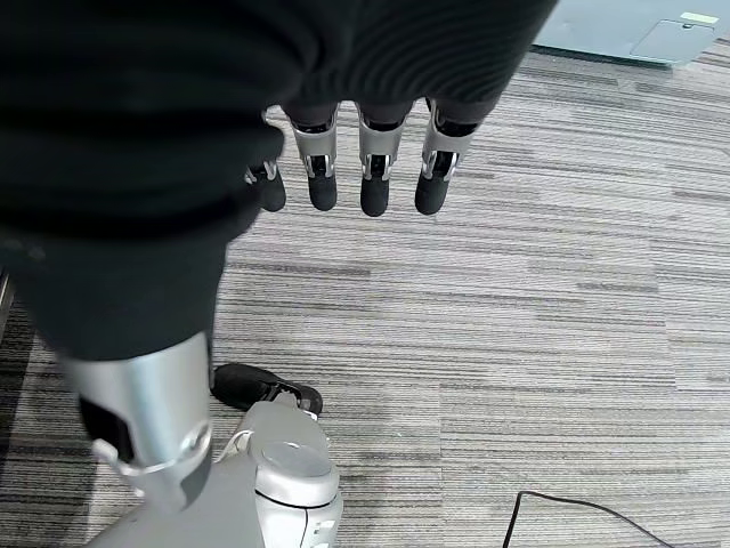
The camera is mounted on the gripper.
- pixel (606, 352) depth beyond pixel (92, 496): 0.12 meters
- sensor-to-pixel (414, 492) distance: 0.56 meters
- pixel (354, 509) depth estimate: 0.55 meters
- pixel (88, 392) or pixel (668, 207) farther away: pixel (668, 207)
